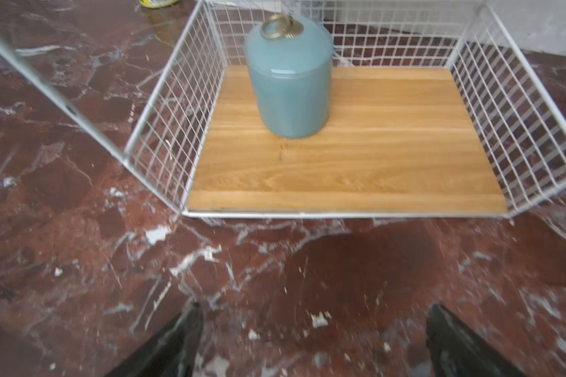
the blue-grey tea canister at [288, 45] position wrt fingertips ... 21 millimetres left; 98 millimetres up; 133 millimetres forward
